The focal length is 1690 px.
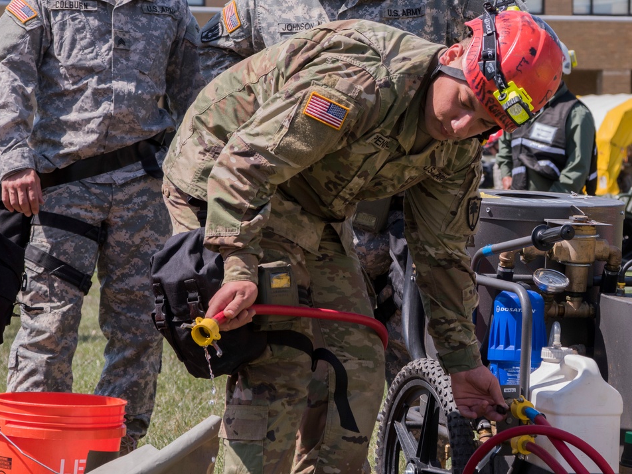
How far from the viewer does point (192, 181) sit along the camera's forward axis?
5.27 metres

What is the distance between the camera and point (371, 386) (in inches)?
216

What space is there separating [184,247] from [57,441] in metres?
0.86

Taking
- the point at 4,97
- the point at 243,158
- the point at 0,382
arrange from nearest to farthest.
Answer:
the point at 243,158 < the point at 4,97 < the point at 0,382

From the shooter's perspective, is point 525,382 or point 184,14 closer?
point 525,382

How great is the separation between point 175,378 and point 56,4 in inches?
148

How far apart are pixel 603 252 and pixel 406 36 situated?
1.57m

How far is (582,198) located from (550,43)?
244cm

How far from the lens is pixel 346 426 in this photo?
17.7 feet

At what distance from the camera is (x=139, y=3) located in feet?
24.8

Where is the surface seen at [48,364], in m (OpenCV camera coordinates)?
(-1.11, 0.53, 7.04)

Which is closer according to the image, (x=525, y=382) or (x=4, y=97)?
(x=525, y=382)

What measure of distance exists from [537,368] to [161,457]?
6.91 feet

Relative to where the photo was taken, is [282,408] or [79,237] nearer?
[282,408]

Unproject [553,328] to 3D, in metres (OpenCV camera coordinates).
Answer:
(0.82, 0.32, 5.84)

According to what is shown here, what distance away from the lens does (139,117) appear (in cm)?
747

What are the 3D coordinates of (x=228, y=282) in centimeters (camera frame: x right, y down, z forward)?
(-24, 12, 461)

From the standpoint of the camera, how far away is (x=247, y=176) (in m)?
4.63

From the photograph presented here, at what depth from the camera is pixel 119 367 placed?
24.5 ft

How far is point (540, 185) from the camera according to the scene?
42.8 ft

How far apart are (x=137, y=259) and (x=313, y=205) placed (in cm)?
229

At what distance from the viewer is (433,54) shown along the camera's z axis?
4.92m

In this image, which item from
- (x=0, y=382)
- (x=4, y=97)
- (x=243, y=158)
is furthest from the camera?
(x=0, y=382)
